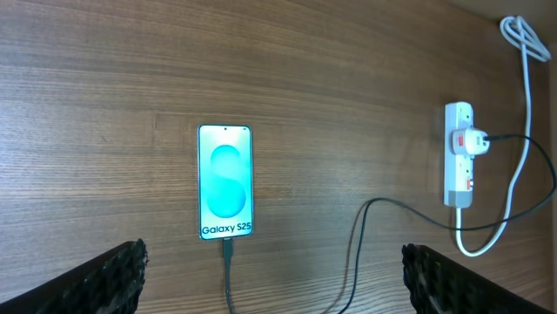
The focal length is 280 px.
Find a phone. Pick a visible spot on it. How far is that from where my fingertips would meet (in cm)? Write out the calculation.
Where the fingertips would meet: at (276, 257), depth ≈ 9.5 cm
Phone: at (224, 164), depth ≈ 36.7 cm
Ahead = object depth - fingertip depth = 36.7 - 9.5 = 27.2 cm
Right of the fingertips ≈ -6.9 cm
Down from the fingertips ≈ -2.5 cm
Straight-line distance = sqrt(ahead^2 + right^2 + down^2) = sqrt(27.2^2 + (-6.9)^2 + (-2.5)^2) = 28.2 cm
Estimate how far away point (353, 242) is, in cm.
45.8
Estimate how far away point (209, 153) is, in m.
0.360
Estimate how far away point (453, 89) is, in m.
0.579
